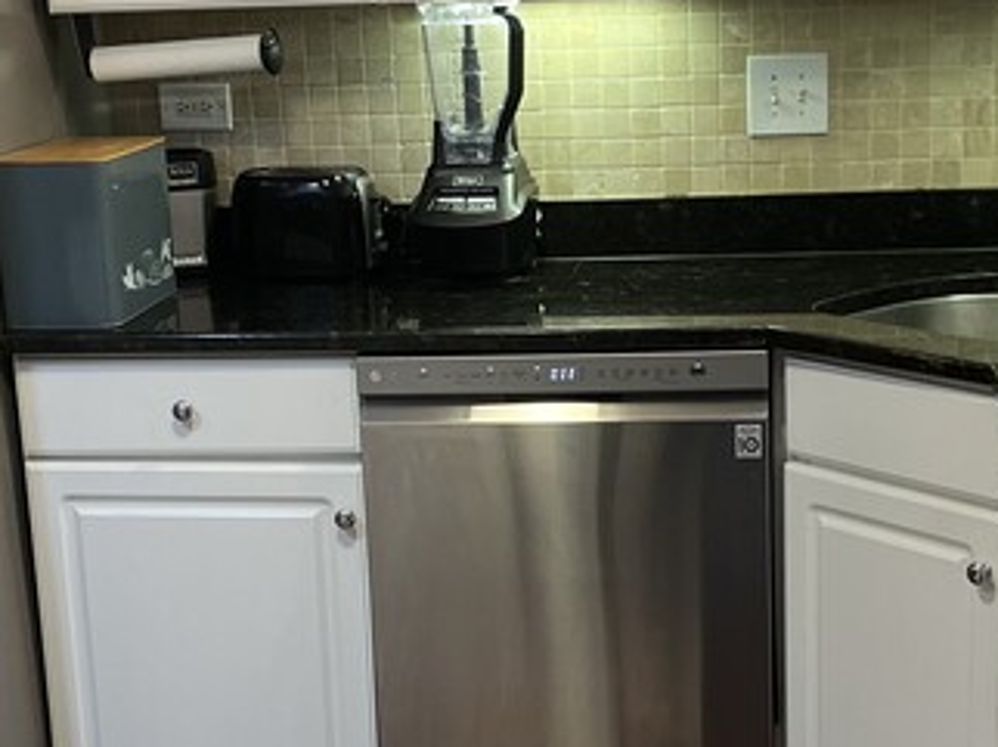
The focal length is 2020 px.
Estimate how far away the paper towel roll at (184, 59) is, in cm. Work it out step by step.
Endpoints: (87, 67), (282, 52)
Actual size: about 31.4 cm
Size in pixels = sqrt((282 - 87)^2 + (67 - 52)^2) = 196 px
Distance from the camera = focal length * actual size / size in pixels = 2020 * 31.4 / 196 = 323.6 cm
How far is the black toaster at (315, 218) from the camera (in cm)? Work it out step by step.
Endpoints: (228, 225), (384, 226)
Actual size: about 25.5 cm
Size in pixels = sqrt((384 - 228)^2 + (226 - 225)^2) = 156 px
Distance from the camera = focal length * actual size / size in pixels = 2020 * 25.5 / 156 = 330.2 cm
